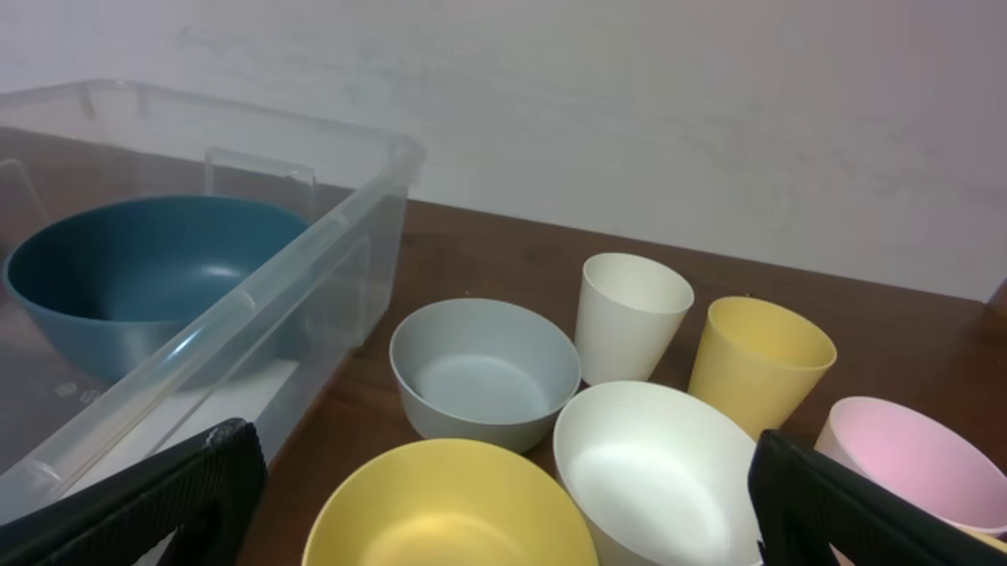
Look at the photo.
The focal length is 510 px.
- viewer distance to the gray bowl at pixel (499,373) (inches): 15
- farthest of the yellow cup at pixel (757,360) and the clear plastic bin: yellow cup
